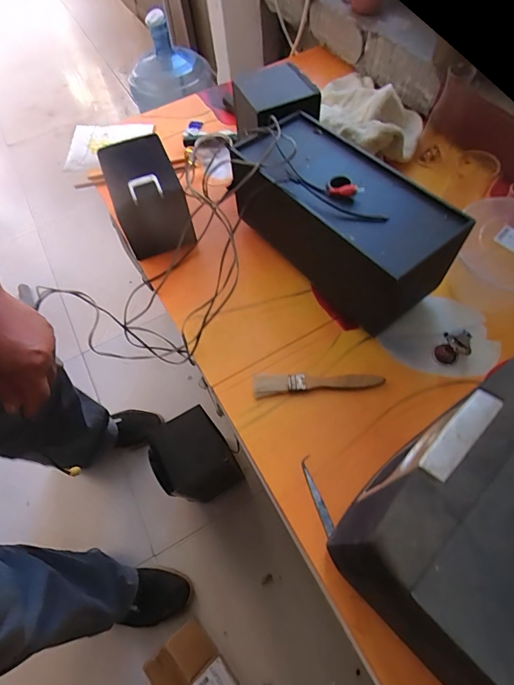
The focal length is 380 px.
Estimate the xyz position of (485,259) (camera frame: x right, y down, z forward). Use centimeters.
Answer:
(26.2, -9.6, 43.4)

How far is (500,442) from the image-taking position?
0.200 meters

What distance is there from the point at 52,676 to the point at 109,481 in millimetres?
367

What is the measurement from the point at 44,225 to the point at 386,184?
175.4 centimetres

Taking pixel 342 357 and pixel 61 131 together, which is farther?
pixel 61 131

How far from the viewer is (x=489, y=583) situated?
0.565ft

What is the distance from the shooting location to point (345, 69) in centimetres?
73.3

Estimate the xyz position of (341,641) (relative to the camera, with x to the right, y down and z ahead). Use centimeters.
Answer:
(16.6, 58.6, 74.1)

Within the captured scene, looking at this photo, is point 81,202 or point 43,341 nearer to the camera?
point 43,341

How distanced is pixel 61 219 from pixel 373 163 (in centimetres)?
164.0

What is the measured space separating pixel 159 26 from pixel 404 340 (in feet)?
4.073

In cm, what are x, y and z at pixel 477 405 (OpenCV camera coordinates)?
(12.4, 3.6, 21.3)

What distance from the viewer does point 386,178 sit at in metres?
0.422

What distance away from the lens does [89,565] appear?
0.706 metres

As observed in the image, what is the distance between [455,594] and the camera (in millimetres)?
170

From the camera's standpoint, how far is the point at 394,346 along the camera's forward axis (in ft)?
1.500

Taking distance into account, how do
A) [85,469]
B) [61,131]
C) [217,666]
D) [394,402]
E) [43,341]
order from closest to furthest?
[43,341] → [394,402] → [217,666] → [85,469] → [61,131]

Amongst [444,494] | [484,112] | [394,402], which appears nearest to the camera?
[444,494]

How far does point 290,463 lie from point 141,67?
134.2 cm

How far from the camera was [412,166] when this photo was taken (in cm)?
59.4

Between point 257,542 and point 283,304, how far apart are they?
0.604m

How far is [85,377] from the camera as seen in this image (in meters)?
1.089

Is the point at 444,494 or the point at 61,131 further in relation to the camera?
the point at 61,131
